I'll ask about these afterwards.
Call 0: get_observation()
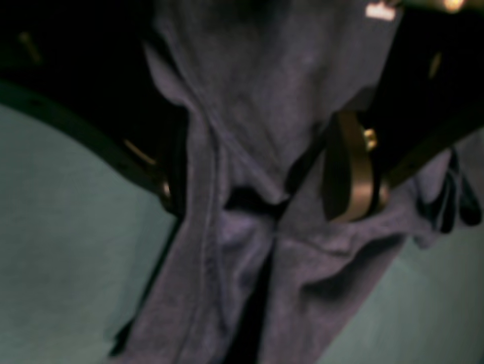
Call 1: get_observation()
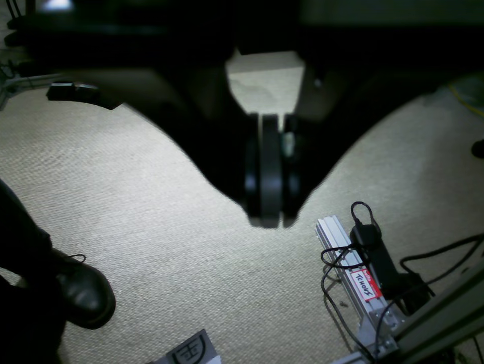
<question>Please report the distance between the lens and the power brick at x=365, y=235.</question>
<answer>roughly 0.755 meters</answer>
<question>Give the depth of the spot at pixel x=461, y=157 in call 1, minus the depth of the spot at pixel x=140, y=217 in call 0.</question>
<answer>0.997 meters</answer>
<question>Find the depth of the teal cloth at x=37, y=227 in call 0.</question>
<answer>roughly 0.086 meters</answer>
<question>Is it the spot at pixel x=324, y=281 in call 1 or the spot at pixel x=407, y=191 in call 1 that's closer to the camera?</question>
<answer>the spot at pixel x=324, y=281 in call 1</answer>
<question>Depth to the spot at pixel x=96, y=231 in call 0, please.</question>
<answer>roughly 0.095 meters</answer>
